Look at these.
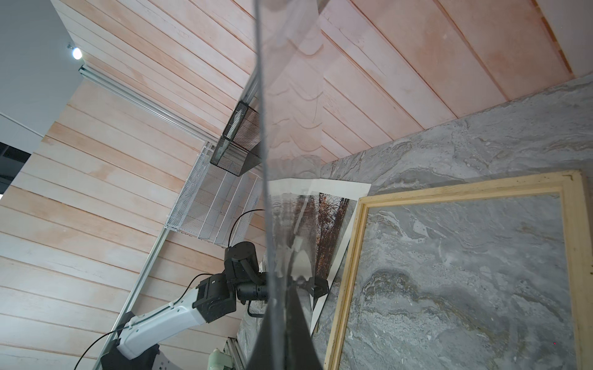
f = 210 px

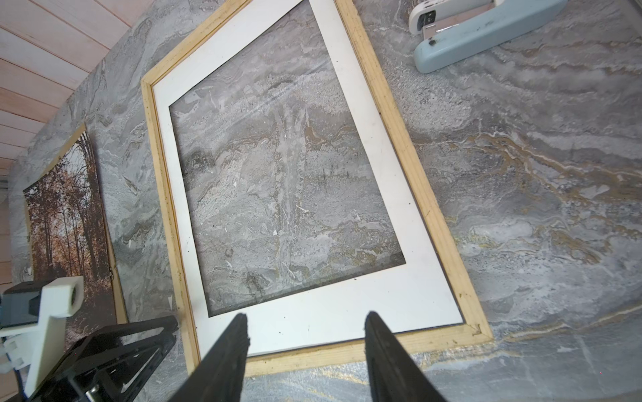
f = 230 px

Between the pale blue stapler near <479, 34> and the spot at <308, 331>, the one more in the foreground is the pale blue stapler near <479, 34>.
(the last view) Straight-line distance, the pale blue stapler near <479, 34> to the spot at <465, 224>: 0.146 m.
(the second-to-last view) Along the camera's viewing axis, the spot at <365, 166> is 0.591 m out.
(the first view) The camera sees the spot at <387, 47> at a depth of 0.354 m.
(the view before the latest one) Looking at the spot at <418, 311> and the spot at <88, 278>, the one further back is the spot at <88, 278>.
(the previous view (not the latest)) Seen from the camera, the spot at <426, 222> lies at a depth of 0.381 m.
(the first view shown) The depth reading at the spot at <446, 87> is 0.370 m.
